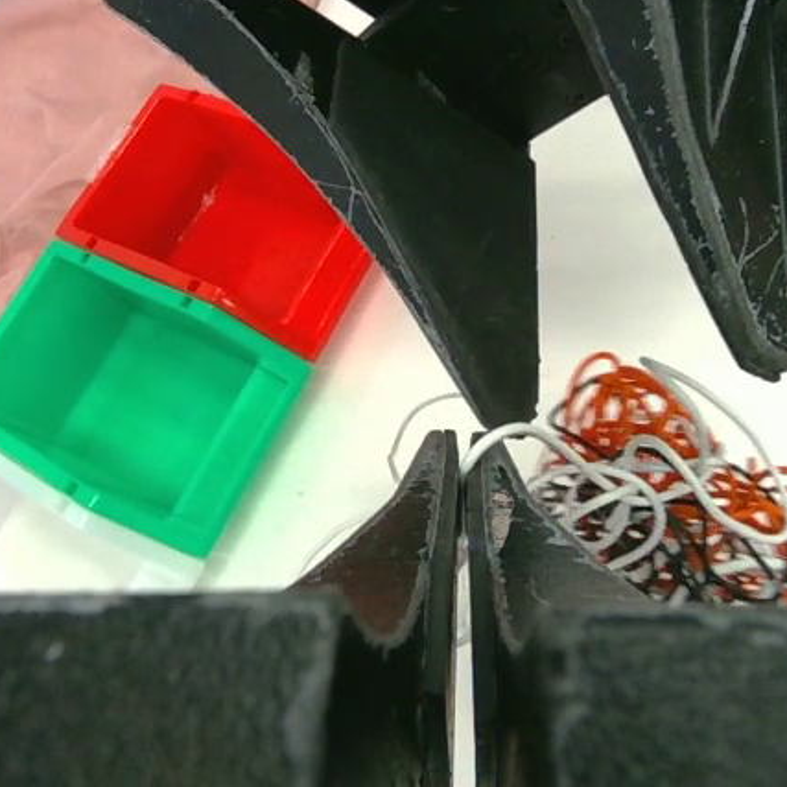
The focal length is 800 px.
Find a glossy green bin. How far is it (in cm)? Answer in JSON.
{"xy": [122, 389], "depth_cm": 52.0}
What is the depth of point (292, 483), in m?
0.457
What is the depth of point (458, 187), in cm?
17.3
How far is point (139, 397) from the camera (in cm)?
51.4
